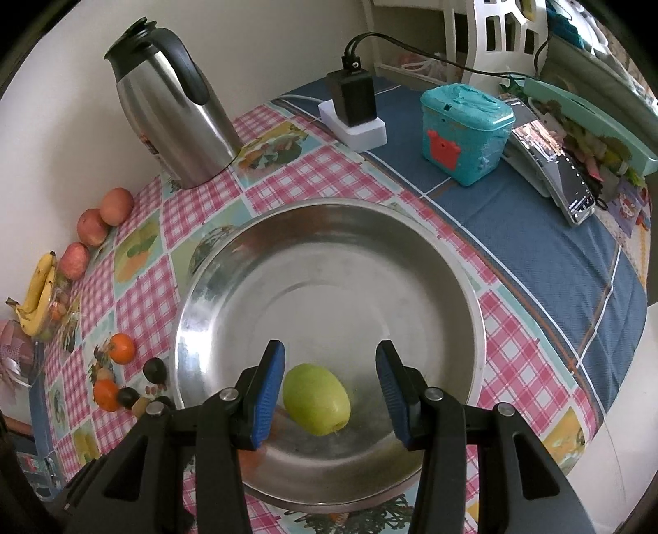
- sensor-to-spot at 453,109 distance: 158mm
- farther from lens, the spot at 540,229 or the spot at 375,444: the spot at 540,229
- the spot at 448,404 z-depth: 69mm
- the spot at 542,292 depth estimate: 158mm
- further back: the spot at 503,447 or the spot at 306,406: the spot at 306,406
- distance the spot at 306,406 to the spot at 375,444: 59mm
- the spot at 448,404 to the spot at 503,447 dist: 25mm
- the spot at 542,292 → the spot at 453,109 length: 174mm
